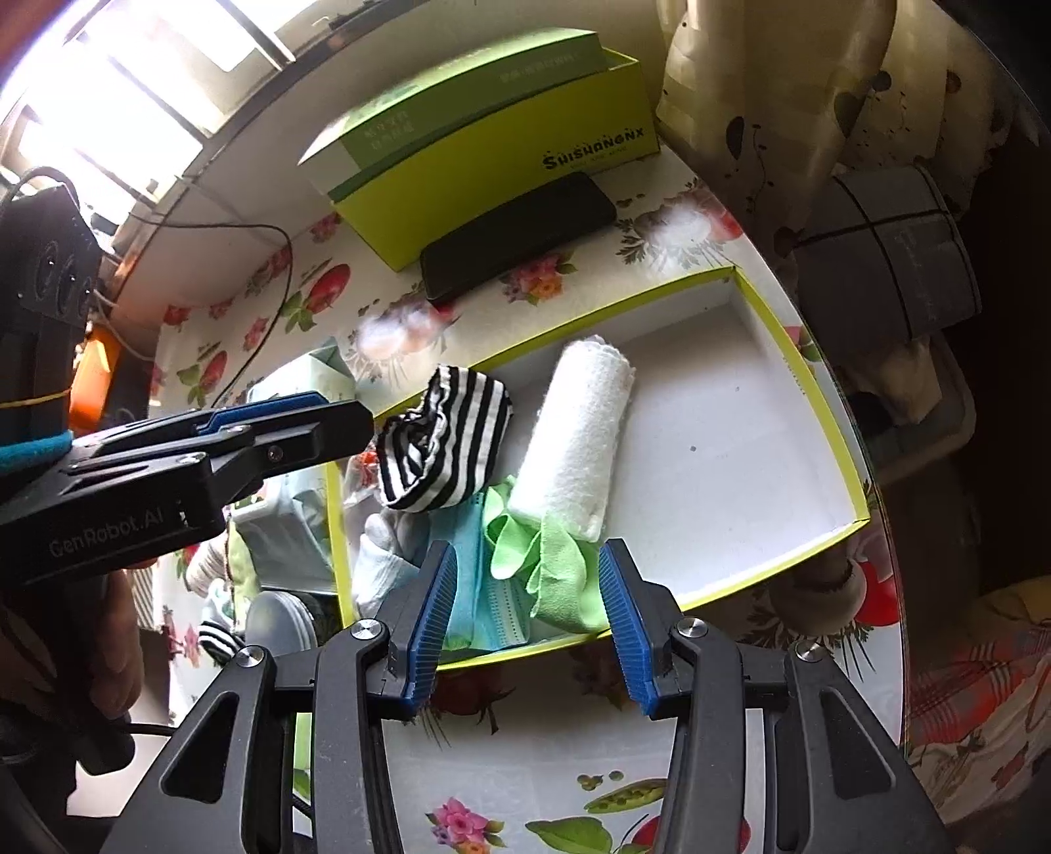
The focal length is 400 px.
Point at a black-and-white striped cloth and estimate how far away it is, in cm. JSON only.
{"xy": [435, 452], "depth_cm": 18.7}
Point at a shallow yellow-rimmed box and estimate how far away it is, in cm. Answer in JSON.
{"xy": [735, 475], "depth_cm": 18.5}
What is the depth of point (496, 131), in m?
0.237
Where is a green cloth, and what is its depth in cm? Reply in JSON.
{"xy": [556, 564], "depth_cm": 15.8}
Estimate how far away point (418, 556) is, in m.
0.201
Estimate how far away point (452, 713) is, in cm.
20.3
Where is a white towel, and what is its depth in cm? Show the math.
Position in the image: (567, 466)
Opposite edges: (536, 421), (615, 447)
Size in pixels = sqrt((615 - 536)^2 + (447 - 421)^2) = 83 px
Physical size: about 4.2 cm
Distance from the camera = focal length * physical size / size in pixels = 400 * 4.2 / 83 = 20.2 cm
